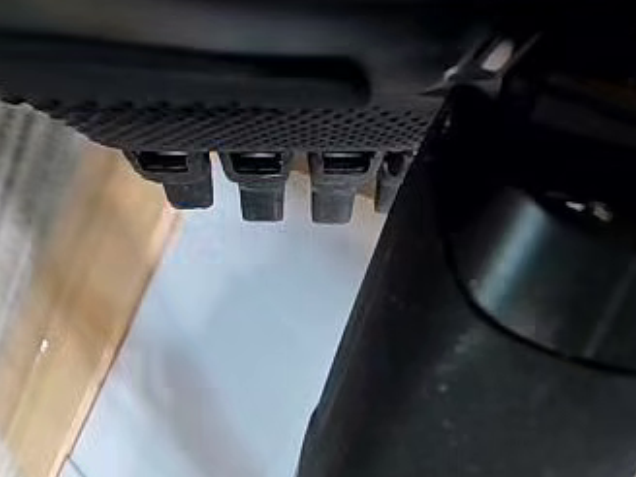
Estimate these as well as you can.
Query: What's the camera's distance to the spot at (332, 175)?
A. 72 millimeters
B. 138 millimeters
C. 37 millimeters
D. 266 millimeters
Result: B. 138 millimeters
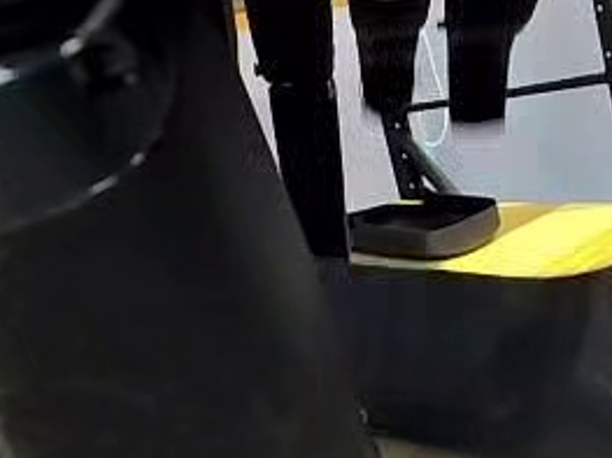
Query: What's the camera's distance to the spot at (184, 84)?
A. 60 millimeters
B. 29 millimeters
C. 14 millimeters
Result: A. 60 millimeters
